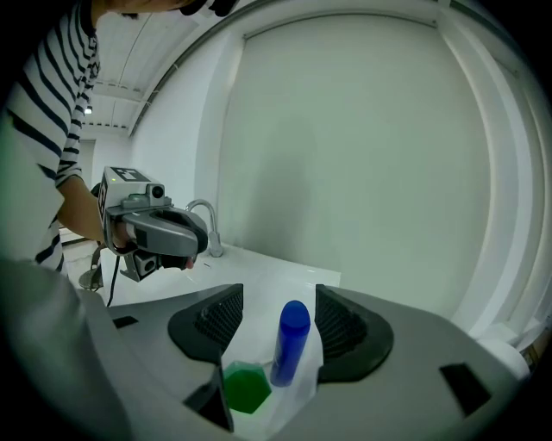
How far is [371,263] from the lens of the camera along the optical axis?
17.84 inches

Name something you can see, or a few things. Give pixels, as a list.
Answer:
- blue-capped tube (291,340)

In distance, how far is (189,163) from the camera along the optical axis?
2.117 feet

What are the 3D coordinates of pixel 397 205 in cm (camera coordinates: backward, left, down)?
(-38.5, -45.4, -5.6)

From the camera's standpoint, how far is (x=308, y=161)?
518mm

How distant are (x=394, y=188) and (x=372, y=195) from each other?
0.094m

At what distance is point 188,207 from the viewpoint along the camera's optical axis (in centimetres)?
39.7

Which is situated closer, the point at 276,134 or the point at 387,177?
the point at 387,177

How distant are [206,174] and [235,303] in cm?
79.4

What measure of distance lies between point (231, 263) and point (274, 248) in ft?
0.739

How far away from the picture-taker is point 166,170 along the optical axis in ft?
2.662

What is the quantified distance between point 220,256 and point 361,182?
65.3cm

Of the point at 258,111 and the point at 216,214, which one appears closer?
the point at 258,111

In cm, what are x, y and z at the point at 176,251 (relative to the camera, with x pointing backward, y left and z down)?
(-9.8, 8.9, 2.7)

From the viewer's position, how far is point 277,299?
375 mm

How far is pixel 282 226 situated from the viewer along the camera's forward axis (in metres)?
0.610

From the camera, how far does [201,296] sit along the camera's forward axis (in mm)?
64

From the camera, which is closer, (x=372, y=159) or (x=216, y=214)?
(x=372, y=159)
